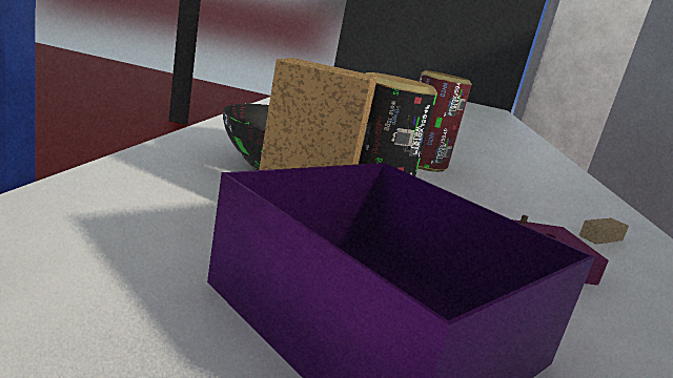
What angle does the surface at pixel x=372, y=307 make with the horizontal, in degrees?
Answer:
90 deg
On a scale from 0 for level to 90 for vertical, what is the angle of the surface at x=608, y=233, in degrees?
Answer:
89 deg
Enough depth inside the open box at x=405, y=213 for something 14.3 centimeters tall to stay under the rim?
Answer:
No
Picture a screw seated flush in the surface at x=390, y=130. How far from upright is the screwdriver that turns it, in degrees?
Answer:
90 deg
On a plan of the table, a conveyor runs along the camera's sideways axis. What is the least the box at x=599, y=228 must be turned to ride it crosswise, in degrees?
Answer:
54 deg
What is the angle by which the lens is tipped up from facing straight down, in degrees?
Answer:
72 deg
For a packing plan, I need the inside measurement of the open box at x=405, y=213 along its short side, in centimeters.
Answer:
13.0 centimeters
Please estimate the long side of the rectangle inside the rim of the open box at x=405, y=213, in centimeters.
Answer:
14.8 centimeters
